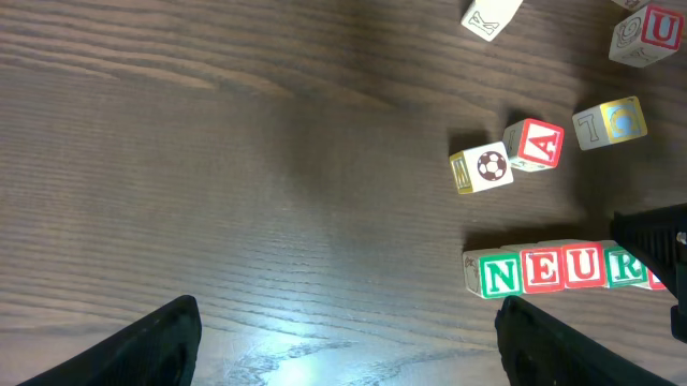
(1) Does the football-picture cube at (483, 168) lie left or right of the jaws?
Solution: right
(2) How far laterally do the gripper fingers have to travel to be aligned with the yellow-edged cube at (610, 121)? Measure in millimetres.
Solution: 190 mm to the right
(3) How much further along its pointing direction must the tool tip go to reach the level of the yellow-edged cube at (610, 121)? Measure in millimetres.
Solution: 175 mm
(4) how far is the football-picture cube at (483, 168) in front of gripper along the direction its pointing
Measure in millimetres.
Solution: 153 mm
